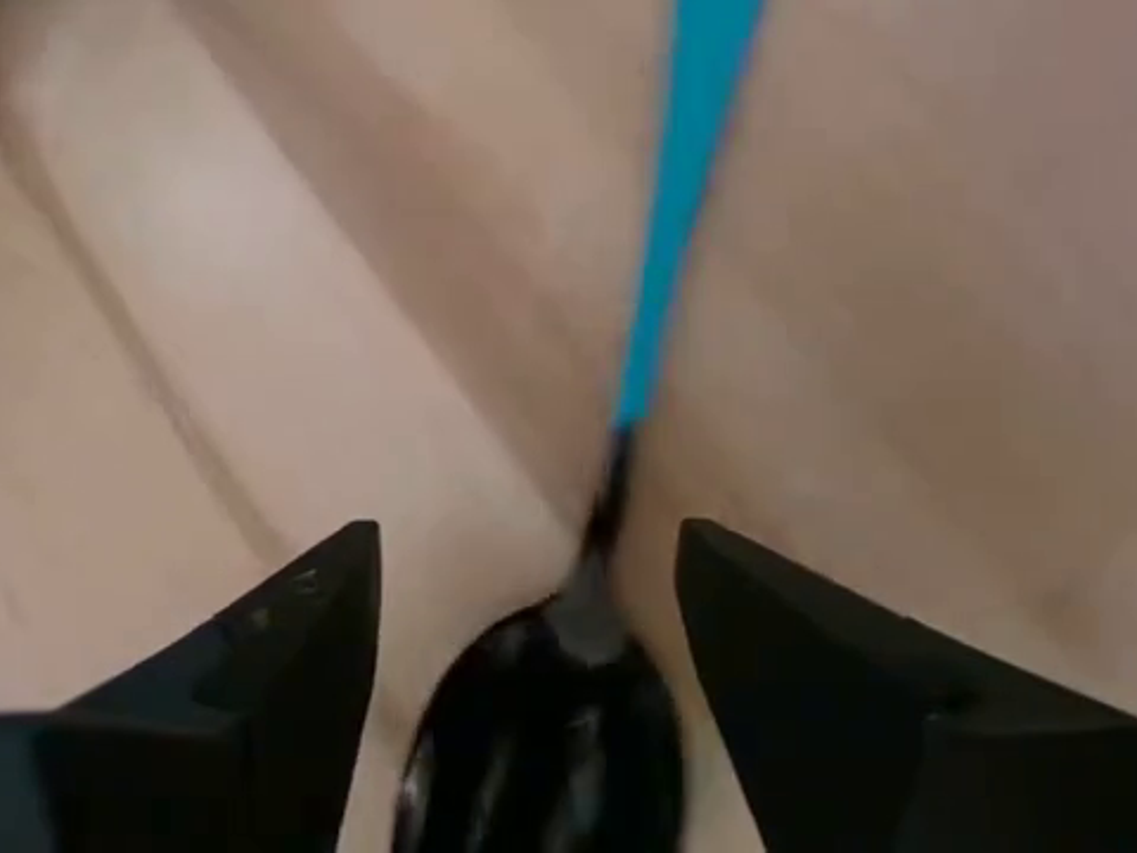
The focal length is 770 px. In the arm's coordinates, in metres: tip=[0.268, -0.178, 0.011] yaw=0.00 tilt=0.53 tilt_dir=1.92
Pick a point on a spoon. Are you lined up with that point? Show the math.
Spoon: at (609, 546)
Going straight down, the gripper lands at: (542, 564)
Error right in the picture ≈ 0.011 m
Error up in the picture ≈ 0.003 m
Picture right, in the arm's axes = (cos(yaw), sin(yaw)) = (cos(0.00), sin(0.00)) = (1.000, 0.000)
Picture up, in the arm's axes = (-sin(yaw), cos(yaw)) = (0.000, 1.000)
Move = error right · picture right + error up · picture up = 0.011 · (1.000, 0.000) + 0.003 · (0.000, 1.000) = (0.011, 0.003) m
Target = tip + move = (0.268, -0.178) + (0.011, 0.003) = (0.279, -0.175) m
Length of the move = √(0.011² + 0.003²) = 0.011 m
Lined up (within 0.02 m)? 0.011 < 0.02, so yes
